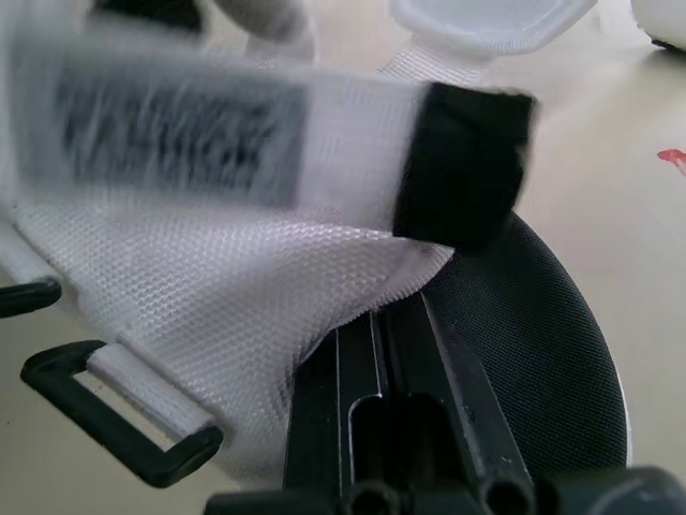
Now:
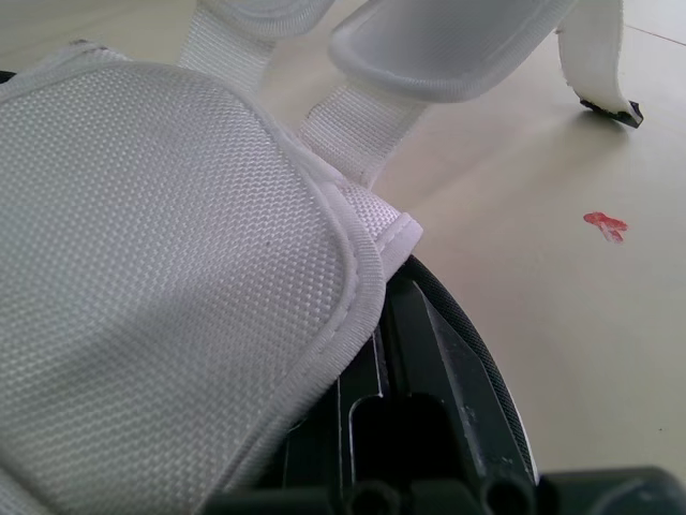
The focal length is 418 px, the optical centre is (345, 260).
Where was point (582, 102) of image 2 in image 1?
[654, 42]
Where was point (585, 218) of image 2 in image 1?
[659, 155]
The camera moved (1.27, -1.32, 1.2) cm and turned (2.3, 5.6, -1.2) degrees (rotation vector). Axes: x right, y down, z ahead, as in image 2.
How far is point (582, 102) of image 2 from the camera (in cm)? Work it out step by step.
Same point in image 1: (654, 42)
Lens distortion: small
Without the rotation = (654, 42) rotated by (-2.3, -5.6, 1.2) degrees = (594, 81)
Parallax in y = 81 - 102 = -21 px
Pixels from centre = 81 - 260 = -179 px
Depth = (focal length · move down - pixels from centre · move ahead) / parallax = (418 · (-1.32) - (-179) · 1.2) / (-21) = (-551.76 - (-214.8)) / (-21) = -336.96 / (-21) = 16.0 cm
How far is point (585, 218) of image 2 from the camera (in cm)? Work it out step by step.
Same point in image 1: (659, 155)
Lens distortion: small
Without the rotation = (659, 155) rotated by (-2.3, -5.6, 1.2) degrees = (599, 184)
Parallax in y = 184 - 218 = -34 px
Pixels from centre = 184 - 260 = -76 px
Depth = (focal length · move down - pixels from centre · move ahead) / parallax = (418 · (-1.32) - (-76) · 1.2) / (-34) = (-551.76 - (-91.2)) / (-34) = -460.56 / (-34) = 13.5 cm
